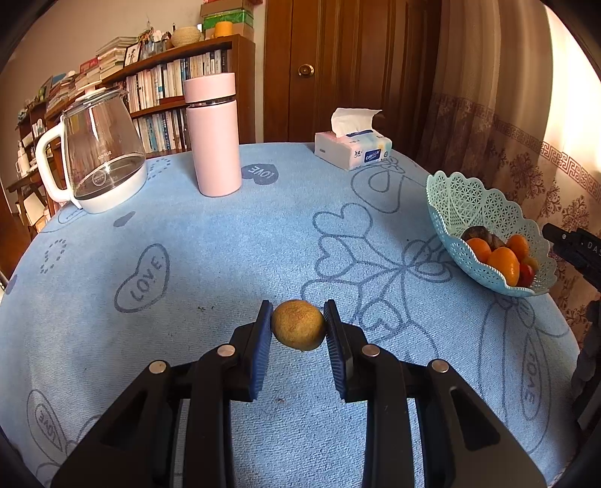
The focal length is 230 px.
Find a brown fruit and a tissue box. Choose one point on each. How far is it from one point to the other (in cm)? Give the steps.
Brown fruit: pixel (298, 324), depth: about 10.4 cm
Tissue box: pixel (353, 152), depth: about 34.8 cm
Offset in the image plane: about 21.1 cm
Depth offset = 34.8 - 10.4 = 24.4 cm
Total distance = sqrt(offset in the image plane^2 + depth offset^2) = sqrt(21.1^2 + 24.4^2) = 32.3 cm
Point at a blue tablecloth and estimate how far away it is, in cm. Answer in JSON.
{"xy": [225, 244], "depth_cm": 22.3}
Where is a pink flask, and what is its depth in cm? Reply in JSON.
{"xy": [213, 135], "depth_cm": 23.9}
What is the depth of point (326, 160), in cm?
39.7
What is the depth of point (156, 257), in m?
0.20
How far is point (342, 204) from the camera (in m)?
0.28
